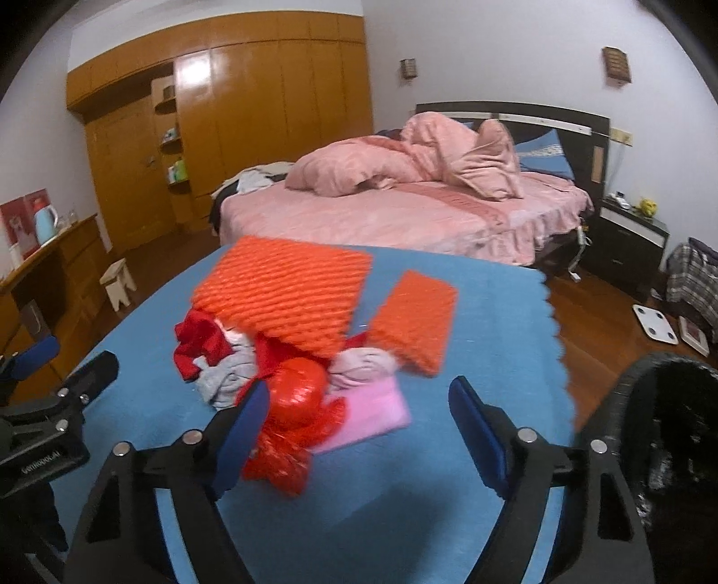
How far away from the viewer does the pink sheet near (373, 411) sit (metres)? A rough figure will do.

0.18

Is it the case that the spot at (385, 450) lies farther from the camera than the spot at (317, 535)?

yes

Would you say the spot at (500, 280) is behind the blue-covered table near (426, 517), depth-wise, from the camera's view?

yes

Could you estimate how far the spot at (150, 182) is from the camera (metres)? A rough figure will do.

2.31

